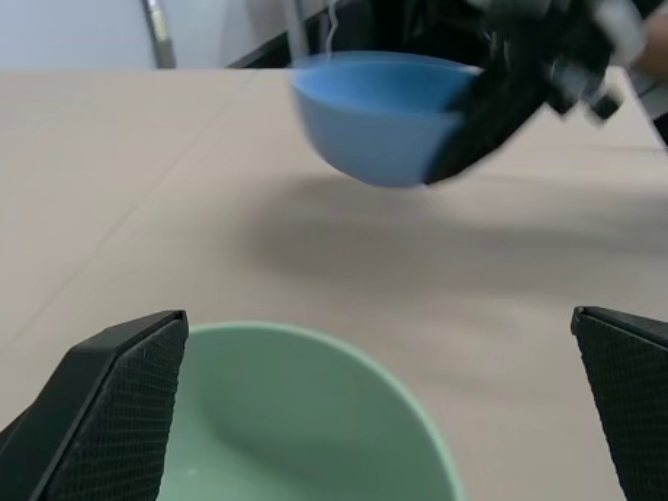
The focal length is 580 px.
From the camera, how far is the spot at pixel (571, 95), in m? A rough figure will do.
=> 0.27 meters
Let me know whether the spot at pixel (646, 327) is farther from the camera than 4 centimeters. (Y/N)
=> Y
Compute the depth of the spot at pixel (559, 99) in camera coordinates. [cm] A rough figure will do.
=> 27 centimeters
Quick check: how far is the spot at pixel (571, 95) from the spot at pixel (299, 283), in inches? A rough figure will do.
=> 7 inches
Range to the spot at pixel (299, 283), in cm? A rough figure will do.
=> 33 centimeters
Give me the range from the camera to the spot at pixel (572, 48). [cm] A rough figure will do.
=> 25 centimeters
